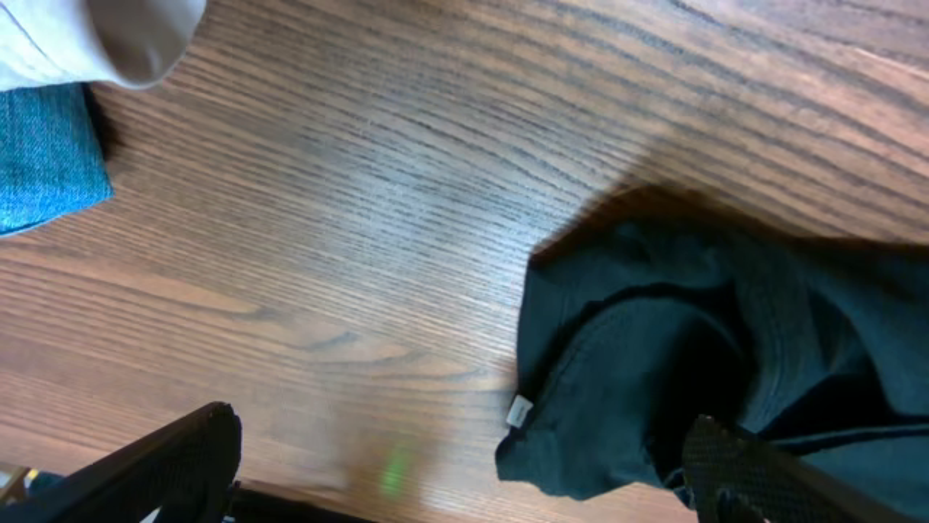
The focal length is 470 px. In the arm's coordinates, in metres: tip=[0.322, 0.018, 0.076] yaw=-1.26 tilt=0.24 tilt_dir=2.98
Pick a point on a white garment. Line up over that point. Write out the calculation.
White garment: at (73, 41)
Going straight down, the gripper lands at: (492, 209)
Gap right in the picture ≈ -0.084 m
Gap up in the picture ≈ 0.061 m
Picture right, in the arm's axes = (cos(yaw), sin(yaw)) = (cos(-1.26), sin(-1.26)) = (0.306, -0.952)
Picture up, in the arm's axes = (-sin(yaw), cos(yaw)) = (0.952, 0.306)
Move = gap right · picture right + gap up · picture up = -0.084 · (0.306, -0.952) + 0.061 · (0.952, 0.306) = (0.032, 0.099) m
New position = tip + move = (0.322, 0.018) + (0.032, 0.099) = (0.354, 0.117) m
Length of the move = √(0.032² + 0.099²) = 0.104 m
Lined up before the move (within 0.02 m)? 0.104 ≥ 0.02, so no
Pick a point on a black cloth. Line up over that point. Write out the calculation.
Black cloth: at (688, 320)
Going straight down, the gripper lands at: (492, 209)
Gap right in the picture ≈ 0.070 m
Gap up in the picture ≈ -0.031 m
Picture right, in the arm's axes = (cos(yaw), sin(yaw)) = (cos(-1.26), sin(-1.26)) = (0.306, -0.952)
Picture up, in the arm's axes = (-sin(yaw), cos(yaw)) = (0.952, 0.306)
Move = gap right · picture right + gap up · picture up = 0.070 · (0.306, -0.952) + (-0.031) · (0.952, 0.306) = (-0.008, -0.076) m
New position = tip + move = (0.322, 0.018) + (-0.008, -0.076) = (0.314, -0.058) m
Length of the move = √((-0.008)² + (-0.076)²) = 0.076 m
Lined up before the move (within 0.02 m)? 0.076 ≥ 0.02, so no
